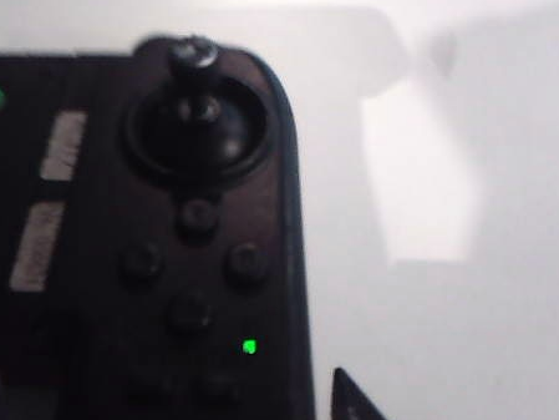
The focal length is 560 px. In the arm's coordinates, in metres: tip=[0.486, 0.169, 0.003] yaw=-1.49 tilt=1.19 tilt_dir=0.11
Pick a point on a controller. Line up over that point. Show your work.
Controller: pixel (67, 224)
Spot straight below the gripper: (162, 374)
Offset right in the image ≈ -0.019 m
Offset up in the image ≈ 0.025 m
Image right, in the arm's axes = (cos(yaw), sin(yaw)) = (cos(-1.49), sin(-1.49)) = (0.081, -0.997)
Image up, in the arm's axes = (-sin(yaw), cos(yaw)) = (0.997, 0.081)
Move = offset right * image right + offset up * image up = -0.019 * (0.081, -0.997) + 0.025 * (0.997, 0.081) = (0.023, 0.021) m
Goal = tip + move = (0.486, 0.169) + (0.023, 0.021) = (0.509, 0.190) m
Distance to move = sqrt(0.023^2 + 0.021^2) = 0.031 m
Lined up before the move (within 0.02 m)? 0.031 >= 0.02, so no
